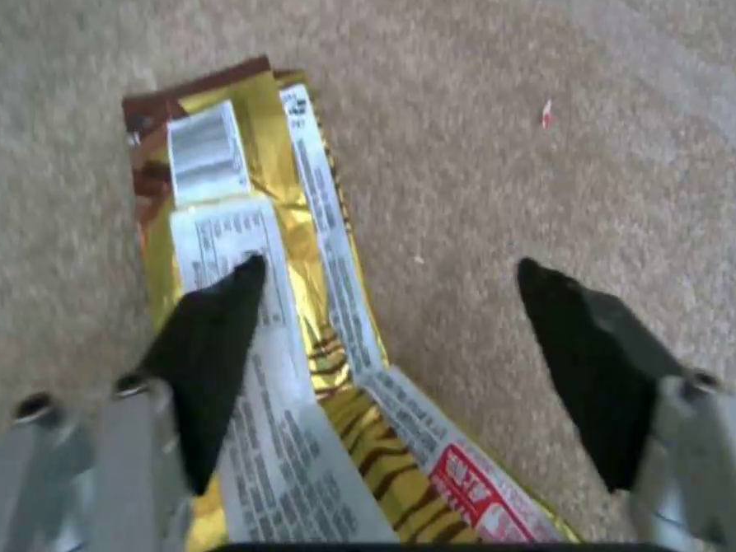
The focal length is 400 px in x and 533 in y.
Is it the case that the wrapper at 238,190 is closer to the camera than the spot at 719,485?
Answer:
No
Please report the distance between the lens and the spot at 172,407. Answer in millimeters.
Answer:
Around 74 millimeters
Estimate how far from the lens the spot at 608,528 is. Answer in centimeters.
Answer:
Around 14 centimeters
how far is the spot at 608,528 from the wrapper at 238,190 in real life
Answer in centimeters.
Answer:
Around 16 centimeters
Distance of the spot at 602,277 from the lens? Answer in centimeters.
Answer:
Around 18 centimeters
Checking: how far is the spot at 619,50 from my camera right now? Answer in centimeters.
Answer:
Around 25 centimeters
